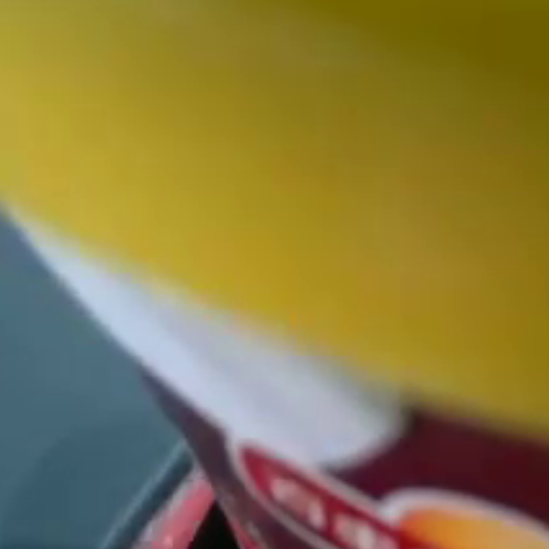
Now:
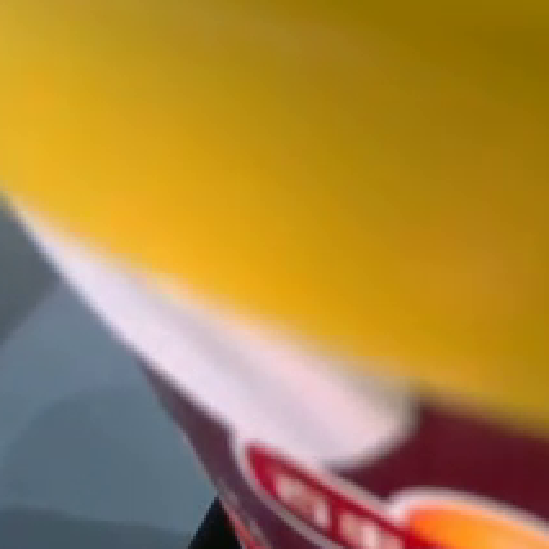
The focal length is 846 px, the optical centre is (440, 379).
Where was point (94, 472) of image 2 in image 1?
[61, 304]
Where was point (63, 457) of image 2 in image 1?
[34, 291]
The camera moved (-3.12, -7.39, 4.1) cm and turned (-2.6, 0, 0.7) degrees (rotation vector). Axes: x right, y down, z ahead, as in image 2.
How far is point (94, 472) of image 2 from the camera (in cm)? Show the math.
In image 1: (61, 304)
Lens distortion: small
Without the rotation = (61, 304) rotated by (2.6, 0, -0.7) degrees = (58, 270)
Parallax in y = 270 - 472 = -202 px
Pixels from centre = 270 - 379 = -109 px
Depth = (focal length · move down - pixels from centre · move ahead) / parallax = (846 · (-7.39) - (-109) · 4.1) / (-202) = (-6251.94 - (-446.9)) / (-202) = -5805.04 / (-202) = 28.7 cm
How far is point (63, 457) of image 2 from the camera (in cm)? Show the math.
In image 1: (34, 291)
Lens distortion: small
Without the rotation = (34, 291) rotated by (2.6, 0, -0.7) degrees = (30, 257)
Parallax in y = 257 - 457 = -200 px
Pixels from centre = 257 - 379 = -122 px
Depth = (focal length · move down - pixels from centre · move ahead) / parallax = (846 · (-7.39) - (-122) · 4.1) / (-200) = (-6251.94 - (-500.2)) / (-200) = -5751.74 / (-200) = 28.8 cm
